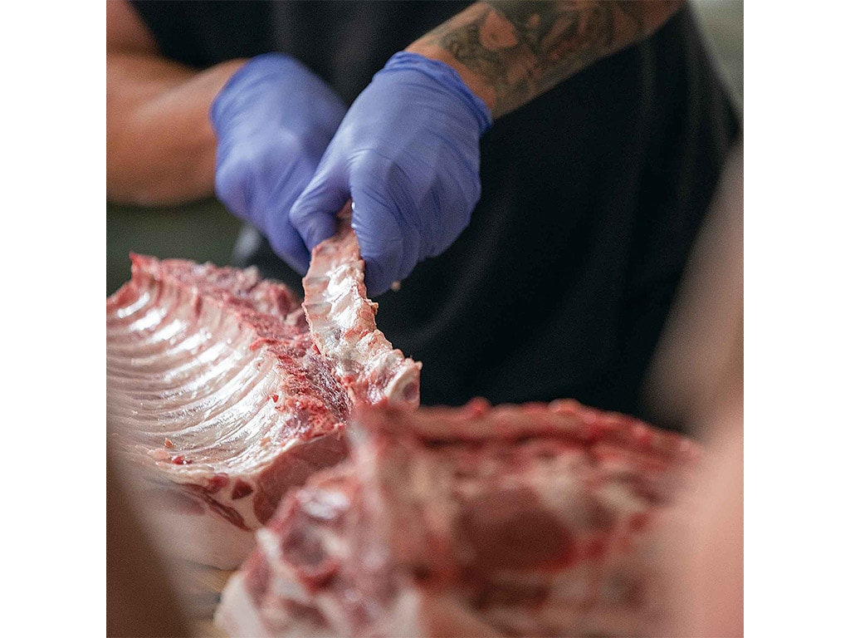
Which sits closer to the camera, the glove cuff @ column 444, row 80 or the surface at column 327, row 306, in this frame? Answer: the surface at column 327, row 306
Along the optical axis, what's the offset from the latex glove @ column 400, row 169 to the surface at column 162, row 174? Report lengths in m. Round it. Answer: 0.37 meters
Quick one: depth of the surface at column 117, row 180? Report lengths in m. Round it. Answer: 1.12 meters
